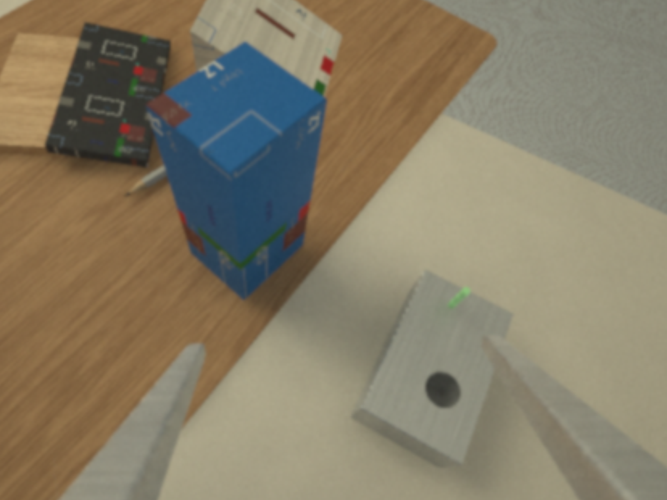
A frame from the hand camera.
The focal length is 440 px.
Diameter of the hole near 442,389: 2.1 cm
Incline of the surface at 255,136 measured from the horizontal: 0 deg
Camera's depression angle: 60 deg
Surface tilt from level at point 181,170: 90 deg
